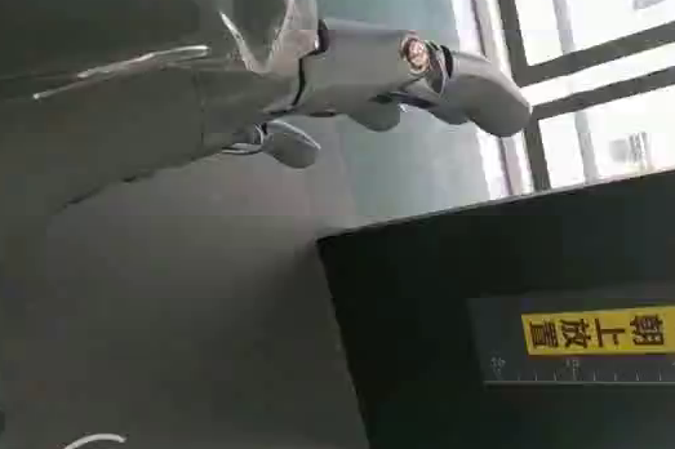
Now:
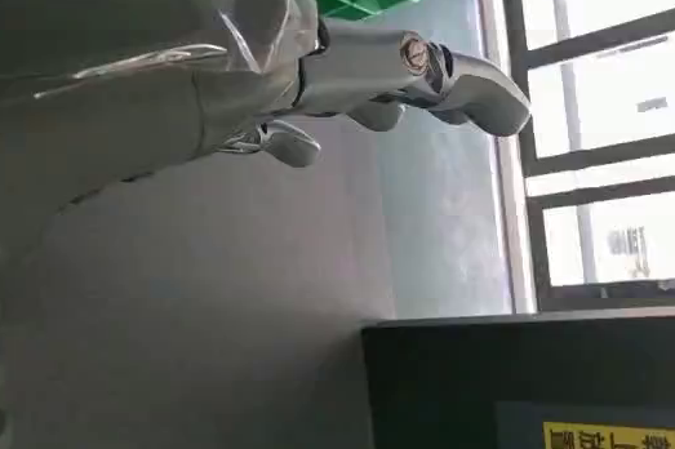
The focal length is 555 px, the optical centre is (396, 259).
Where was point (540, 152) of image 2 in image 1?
[531, 60]
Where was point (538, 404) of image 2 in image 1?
[516, 296]
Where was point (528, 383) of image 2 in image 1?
[501, 274]
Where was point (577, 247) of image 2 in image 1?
[577, 155]
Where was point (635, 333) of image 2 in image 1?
[615, 200]
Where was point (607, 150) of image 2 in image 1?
[600, 48]
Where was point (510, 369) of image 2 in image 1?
[480, 261]
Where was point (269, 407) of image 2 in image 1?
[211, 327]
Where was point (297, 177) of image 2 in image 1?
hidden
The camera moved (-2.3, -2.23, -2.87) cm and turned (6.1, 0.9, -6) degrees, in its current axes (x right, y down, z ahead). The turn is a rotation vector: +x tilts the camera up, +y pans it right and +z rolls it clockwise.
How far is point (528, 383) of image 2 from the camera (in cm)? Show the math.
In image 1: (501, 274)
Lens distortion: small
Without the rotation = (501, 274) rotated by (-6.1, -0.9, 6) degrees = (488, 344)
Parallax in x = 488 - 528 = -40 px
Pixels from centre = 488 - 396 = 92 px
Depth = (focal length * move right - pixels from centre * move ahead) / parallax = (555 * (-2.3) - 92 * (-2.87)) / (-40) = (-1276.5 - (-264.04)) / (-40) = -1012.46 / (-40) = 25.3 cm
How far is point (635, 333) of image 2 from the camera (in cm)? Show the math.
In image 1: (615, 200)
Lens distortion: small
Without the rotation = (615, 200) rotated by (-6.1, -0.9, 6) degrees = (606, 282)
Parallax in y = 282 - 333 = -51 px
Pixels from centre = 282 - 259 = 23 px
Depth = (focal length * move down - pixels from centre * move ahead) / parallax = (555 * (-2.23) - 23 * (-2.87)) / (-51) = (-1237.65 - (-66.01)) / (-51) = -1171.64 / (-51) = 23.0 cm
